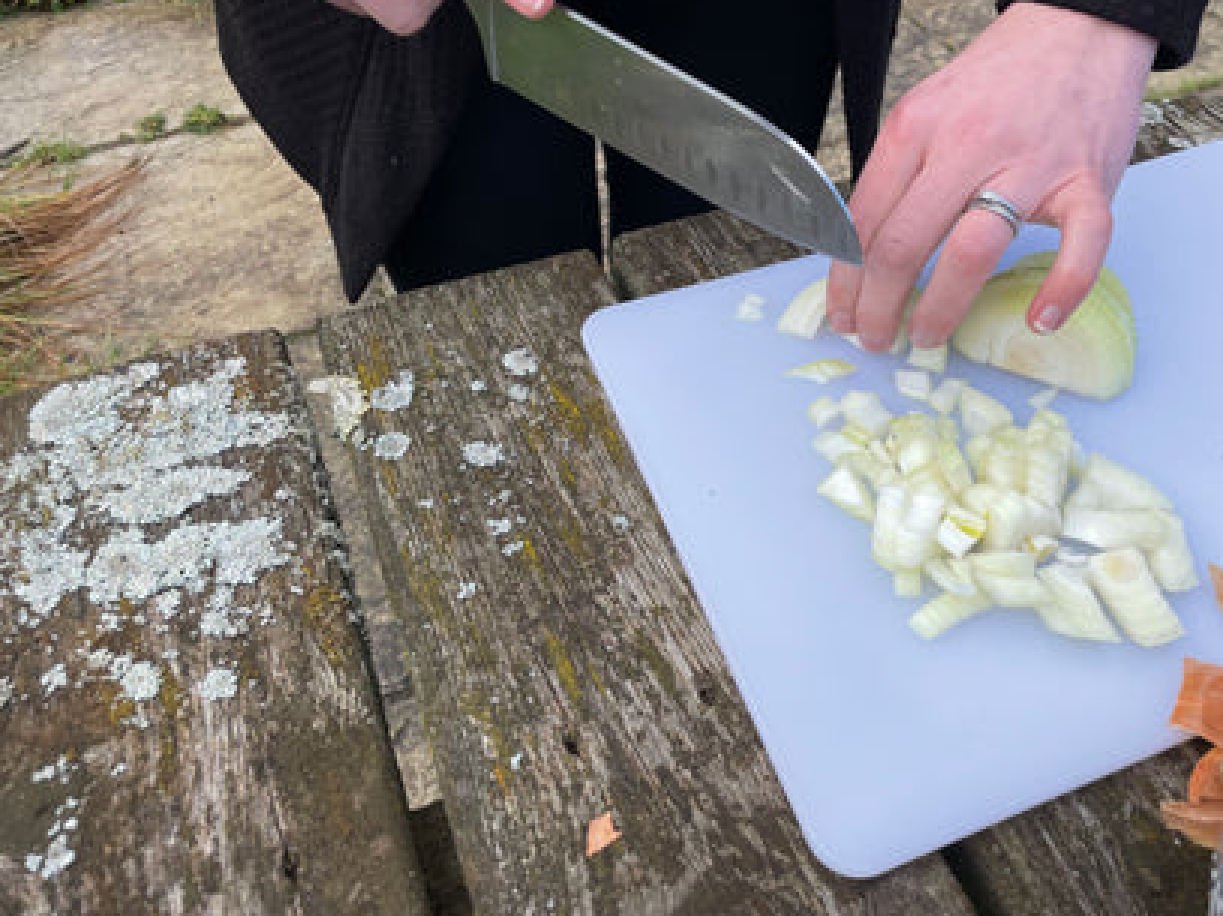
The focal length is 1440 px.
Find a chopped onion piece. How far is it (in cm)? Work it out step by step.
Pixel: (1113, 488)
Endpoints: (1077, 482), (1170, 500)
Apparent size = sqrt((1170 - 1077)^2 + (500 - 482)^2) = 95 px
True size: about 3.3 cm
Depth = focal length * true size / apparent size = 1440 * 3.3 / 95 = 50.0 cm
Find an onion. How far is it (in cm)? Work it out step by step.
Pixel: (1062, 349)
Endpoints: (969, 313), (1134, 352)
Apparent size = sqrt((1134 - 969)^2 + (352 - 313)^2) = 170 px
True size: about 6.4 cm
Depth = focal length * true size / apparent size = 1440 * 6.4 / 170 = 54.2 cm
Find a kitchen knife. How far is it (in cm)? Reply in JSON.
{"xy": [653, 112], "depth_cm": 49.4}
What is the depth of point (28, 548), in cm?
46.9
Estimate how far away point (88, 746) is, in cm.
42.6
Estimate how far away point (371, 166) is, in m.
0.559
